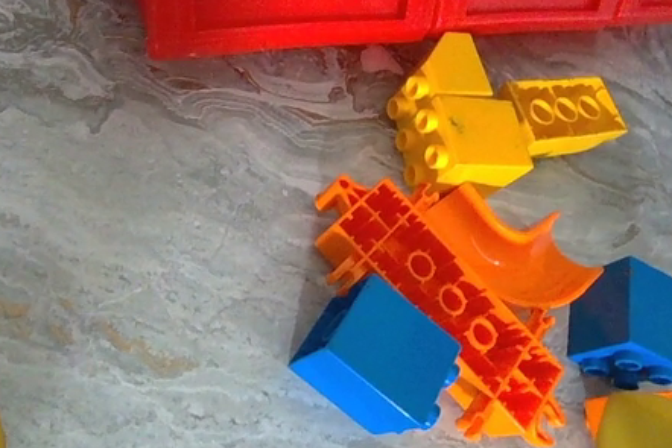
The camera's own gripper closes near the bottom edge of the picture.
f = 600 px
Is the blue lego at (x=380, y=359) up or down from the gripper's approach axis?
down
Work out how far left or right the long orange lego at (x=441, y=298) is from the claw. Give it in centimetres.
5.1 centimetres to the right
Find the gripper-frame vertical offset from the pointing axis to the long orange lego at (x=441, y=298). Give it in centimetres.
4.7 centimetres down
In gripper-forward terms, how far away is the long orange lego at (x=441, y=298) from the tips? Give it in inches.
4.2 inches
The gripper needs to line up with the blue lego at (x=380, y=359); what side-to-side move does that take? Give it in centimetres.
2.6 centimetres to the right
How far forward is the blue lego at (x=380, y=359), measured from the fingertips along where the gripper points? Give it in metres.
0.075 metres
